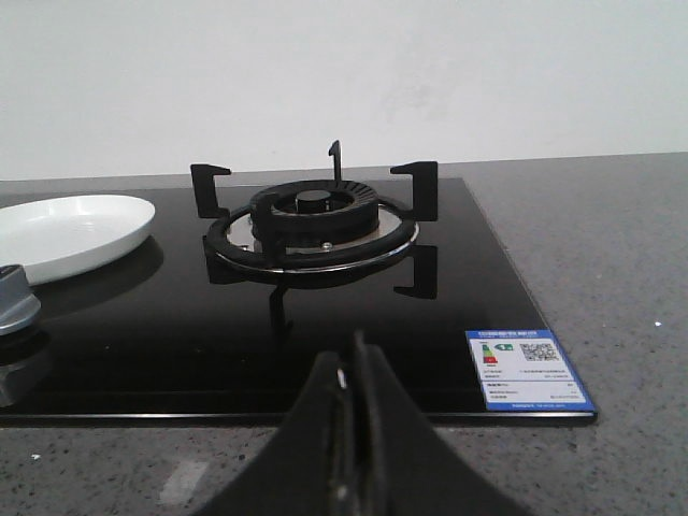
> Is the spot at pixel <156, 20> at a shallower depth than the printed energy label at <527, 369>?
no
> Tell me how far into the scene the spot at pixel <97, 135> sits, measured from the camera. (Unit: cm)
72.9 centimetres
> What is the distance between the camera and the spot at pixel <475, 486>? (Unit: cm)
6.0 centimetres
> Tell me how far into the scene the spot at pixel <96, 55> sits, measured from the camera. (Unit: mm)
687 millimetres
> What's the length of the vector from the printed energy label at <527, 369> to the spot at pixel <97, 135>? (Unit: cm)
67.5 centimetres
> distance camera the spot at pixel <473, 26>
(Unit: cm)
62.2 centimetres
